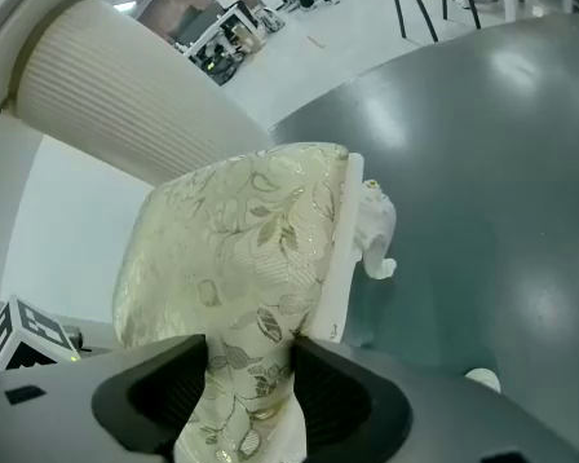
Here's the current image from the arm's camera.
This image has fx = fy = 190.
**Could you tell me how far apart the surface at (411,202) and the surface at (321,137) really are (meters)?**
about 0.335 meters

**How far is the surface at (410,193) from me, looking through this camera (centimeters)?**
about 40.9 centimeters

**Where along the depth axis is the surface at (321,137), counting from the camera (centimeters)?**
about 58.9 centimeters

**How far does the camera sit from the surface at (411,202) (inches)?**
about 15.8 inches

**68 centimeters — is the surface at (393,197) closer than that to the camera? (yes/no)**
yes

